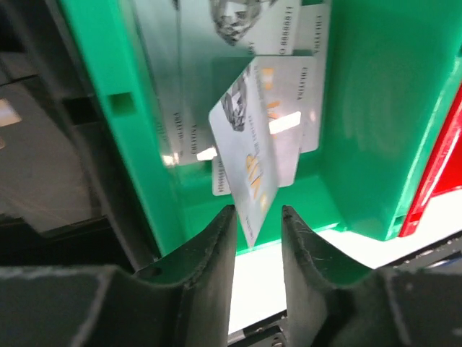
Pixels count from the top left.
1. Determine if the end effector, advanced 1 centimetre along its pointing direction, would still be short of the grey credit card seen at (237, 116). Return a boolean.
True
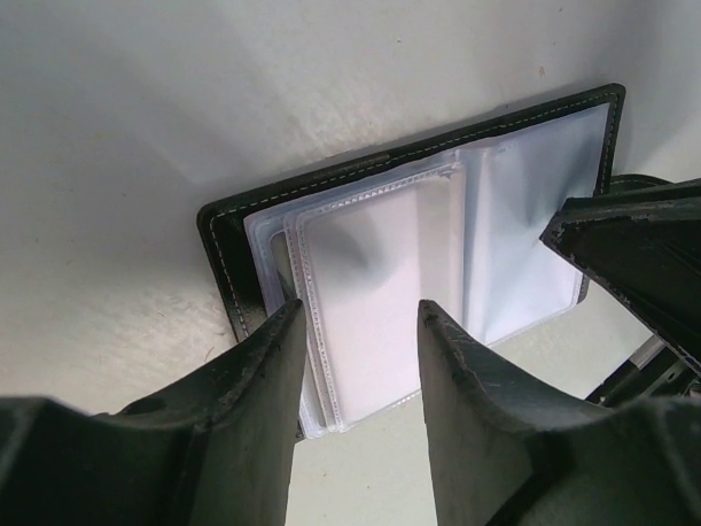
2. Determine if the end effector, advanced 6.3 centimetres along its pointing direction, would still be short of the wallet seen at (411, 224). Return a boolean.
False
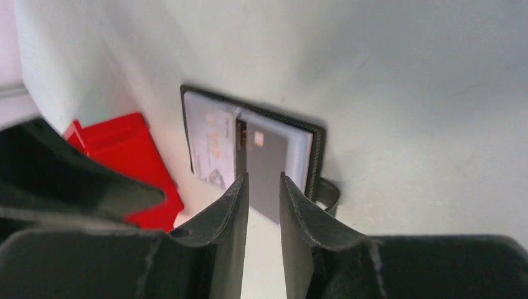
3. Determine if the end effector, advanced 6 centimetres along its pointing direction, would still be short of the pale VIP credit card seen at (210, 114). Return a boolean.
True
